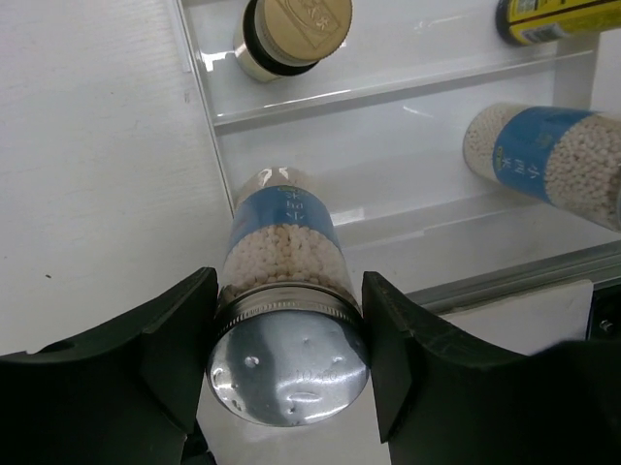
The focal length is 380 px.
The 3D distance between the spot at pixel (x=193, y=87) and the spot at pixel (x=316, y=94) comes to 8.6 cm.
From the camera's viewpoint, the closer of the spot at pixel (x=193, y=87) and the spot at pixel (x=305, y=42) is the spot at pixel (x=305, y=42).
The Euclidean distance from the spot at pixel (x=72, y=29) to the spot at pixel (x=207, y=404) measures 32.0 cm.
